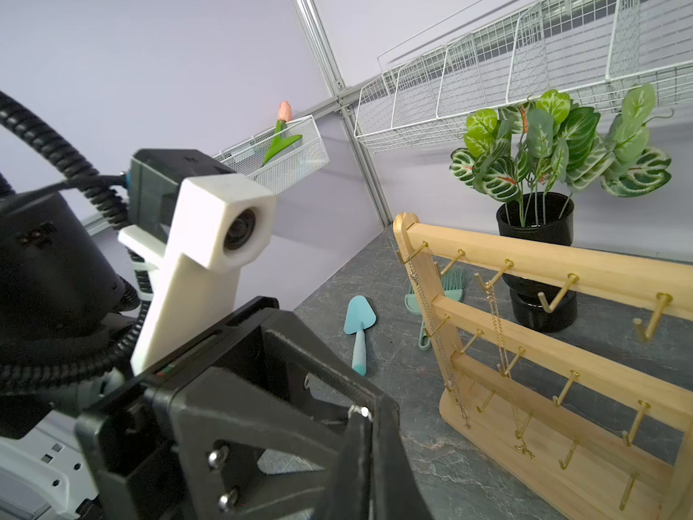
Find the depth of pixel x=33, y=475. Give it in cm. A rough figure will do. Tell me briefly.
34cm from the camera.
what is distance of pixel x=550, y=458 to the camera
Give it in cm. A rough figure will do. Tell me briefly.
Close to 31cm.
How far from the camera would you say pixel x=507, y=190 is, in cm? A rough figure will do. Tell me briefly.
Around 36cm.
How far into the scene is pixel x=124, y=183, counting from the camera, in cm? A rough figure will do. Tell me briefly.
Its depth is about 12cm.
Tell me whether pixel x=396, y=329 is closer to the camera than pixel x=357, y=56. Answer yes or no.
yes
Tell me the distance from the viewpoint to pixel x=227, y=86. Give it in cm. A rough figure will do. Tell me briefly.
Looks like 66cm.
